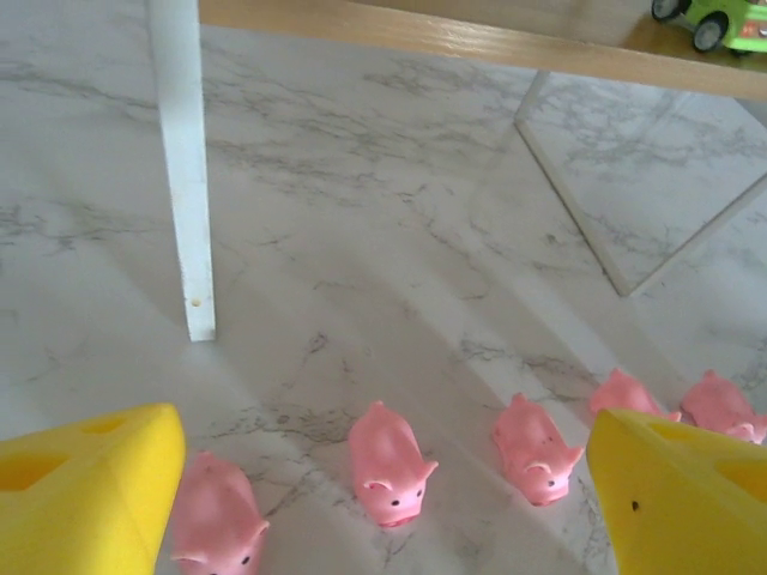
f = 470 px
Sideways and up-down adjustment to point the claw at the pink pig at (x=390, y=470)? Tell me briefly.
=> Move 0.1cm right and 8.6cm down.
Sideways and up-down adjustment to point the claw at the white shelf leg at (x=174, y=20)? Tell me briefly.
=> Move 5.3cm left and 7.3cm up.
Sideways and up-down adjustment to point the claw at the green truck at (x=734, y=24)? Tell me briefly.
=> Move 12.3cm right and 7.2cm up.
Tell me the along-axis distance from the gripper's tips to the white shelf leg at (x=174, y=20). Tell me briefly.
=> 6.1cm along the approach axis.
